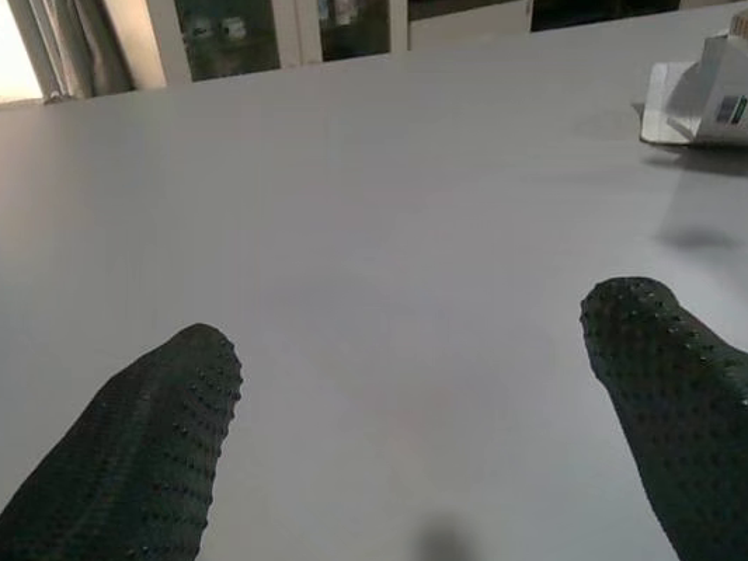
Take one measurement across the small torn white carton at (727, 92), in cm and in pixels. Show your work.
Real span: about 7.3 cm
Opposite edges: (726, 145), (730, 30)
Span in pixels = sqrt((730 - 726)^2 + (145 - 30)^2) = 115 px
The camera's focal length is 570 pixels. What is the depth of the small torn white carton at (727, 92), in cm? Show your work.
Depth = focal length * real span / span in pixels = 570 * 7.3 / 115 = 36.2 cm
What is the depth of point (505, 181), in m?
0.359
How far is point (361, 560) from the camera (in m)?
0.157
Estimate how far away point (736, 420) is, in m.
0.065
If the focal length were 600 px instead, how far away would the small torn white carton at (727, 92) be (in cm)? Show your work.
Depth = focal length * real span / span in pixels = 600 * 7.3 / 115 = 38.1 cm
